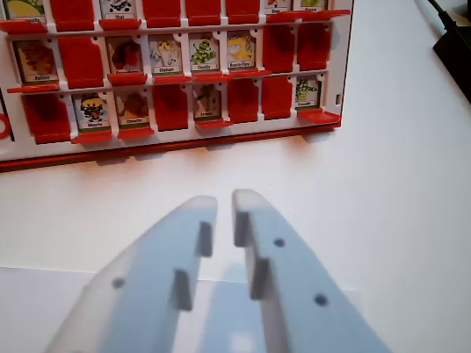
point-to-point distance the open yellow-figure card seen at (241, 50)–the open white-figure card seen at (166, 54): 0.062 m.
required jaw opening for the open white-figure card seen at (166, 54): 0.024 m.
the open yellow-figure card seen at (241, 50) range from camera: 0.252 m.
